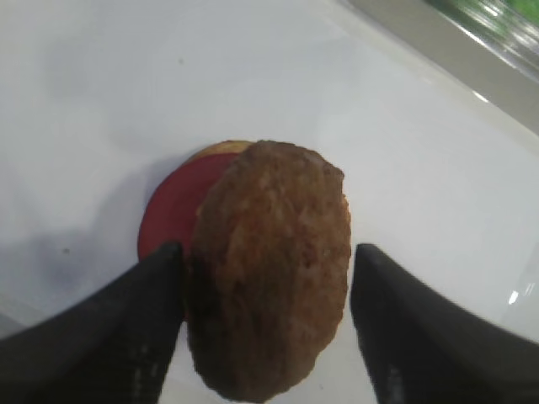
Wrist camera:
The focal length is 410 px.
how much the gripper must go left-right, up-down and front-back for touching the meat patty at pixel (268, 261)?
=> left by 0.0 in, up by 0.3 in, back by 0.3 in
